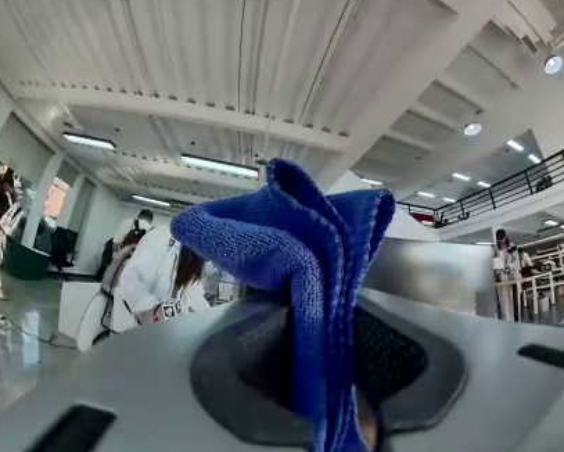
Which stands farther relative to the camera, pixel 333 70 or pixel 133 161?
pixel 133 161

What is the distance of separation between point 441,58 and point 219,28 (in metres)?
1.84

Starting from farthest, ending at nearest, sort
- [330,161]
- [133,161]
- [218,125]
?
[133,161], [330,161], [218,125]

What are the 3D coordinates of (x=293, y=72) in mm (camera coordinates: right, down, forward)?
(56, -1451, 1673)

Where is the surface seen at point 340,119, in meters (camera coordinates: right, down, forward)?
(0.669, -1.259, 2.207)

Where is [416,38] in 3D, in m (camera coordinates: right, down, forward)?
(1.020, -1.474, 1.017)

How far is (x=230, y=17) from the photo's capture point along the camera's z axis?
118.6cm

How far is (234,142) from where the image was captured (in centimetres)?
299.7

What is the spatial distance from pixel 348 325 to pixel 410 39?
80.61 inches

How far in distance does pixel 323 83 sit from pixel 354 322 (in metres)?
2.21

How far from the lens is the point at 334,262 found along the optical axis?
0.09m

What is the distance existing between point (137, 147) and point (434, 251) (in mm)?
4627

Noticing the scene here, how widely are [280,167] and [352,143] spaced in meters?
2.60

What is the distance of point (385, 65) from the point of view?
1.37 meters

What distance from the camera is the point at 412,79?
1.21 meters

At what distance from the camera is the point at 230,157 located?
3462mm

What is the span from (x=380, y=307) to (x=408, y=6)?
6.280ft

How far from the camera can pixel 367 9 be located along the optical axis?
928 mm

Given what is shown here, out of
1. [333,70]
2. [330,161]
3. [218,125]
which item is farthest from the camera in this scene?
[330,161]

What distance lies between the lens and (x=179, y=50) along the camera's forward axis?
1.53m

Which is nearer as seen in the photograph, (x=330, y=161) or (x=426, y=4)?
(x=426, y=4)

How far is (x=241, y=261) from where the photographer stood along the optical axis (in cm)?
10.0

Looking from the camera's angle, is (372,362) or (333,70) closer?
(372,362)
